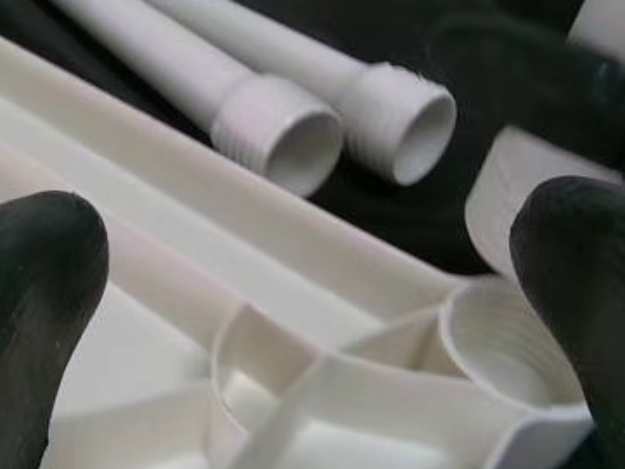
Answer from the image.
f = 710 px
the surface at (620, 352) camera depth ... 3.1 inches
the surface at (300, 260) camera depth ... 9.3 inches
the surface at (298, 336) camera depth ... 7.6 inches
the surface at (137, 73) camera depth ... 14.2 inches
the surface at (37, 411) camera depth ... 2.9 inches
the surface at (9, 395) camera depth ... 2.6 inches
